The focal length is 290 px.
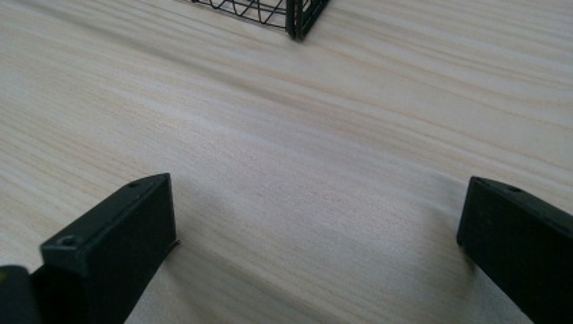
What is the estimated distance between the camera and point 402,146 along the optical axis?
0.114 metres

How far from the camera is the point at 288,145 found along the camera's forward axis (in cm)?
11.5

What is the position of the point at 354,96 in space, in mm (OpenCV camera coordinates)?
(29, -28, 125)

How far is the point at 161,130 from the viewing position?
11.8 centimetres

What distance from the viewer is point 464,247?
94 millimetres

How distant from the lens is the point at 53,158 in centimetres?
11.2

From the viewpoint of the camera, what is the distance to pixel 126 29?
14.4cm

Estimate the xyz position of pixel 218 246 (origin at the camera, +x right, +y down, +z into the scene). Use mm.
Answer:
(-23, 28, 98)

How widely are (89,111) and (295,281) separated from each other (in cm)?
10.8

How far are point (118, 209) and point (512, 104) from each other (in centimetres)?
14.8

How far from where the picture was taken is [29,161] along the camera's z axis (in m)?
0.112

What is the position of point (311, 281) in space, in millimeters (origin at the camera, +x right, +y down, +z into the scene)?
(8, 38, 93)

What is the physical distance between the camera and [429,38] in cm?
14.0

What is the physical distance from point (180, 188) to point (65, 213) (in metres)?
0.040

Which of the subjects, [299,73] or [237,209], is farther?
[299,73]

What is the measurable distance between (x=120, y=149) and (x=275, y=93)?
6.5 centimetres

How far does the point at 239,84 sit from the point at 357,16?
71 millimetres

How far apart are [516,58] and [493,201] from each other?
102mm

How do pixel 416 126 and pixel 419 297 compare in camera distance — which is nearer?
pixel 419 297

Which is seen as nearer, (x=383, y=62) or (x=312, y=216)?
(x=312, y=216)

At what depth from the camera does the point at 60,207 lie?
0.104 meters
